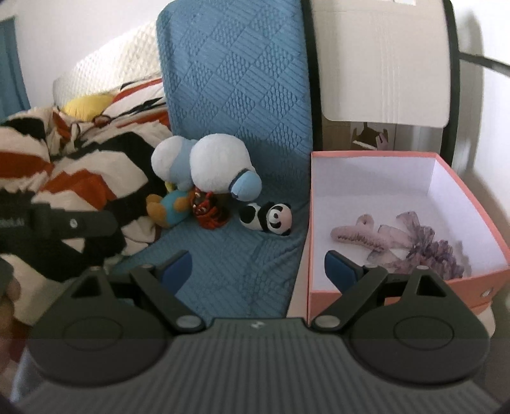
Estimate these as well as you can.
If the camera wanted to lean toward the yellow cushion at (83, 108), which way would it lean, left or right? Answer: left
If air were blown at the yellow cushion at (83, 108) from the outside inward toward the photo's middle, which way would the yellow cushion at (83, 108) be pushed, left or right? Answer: right
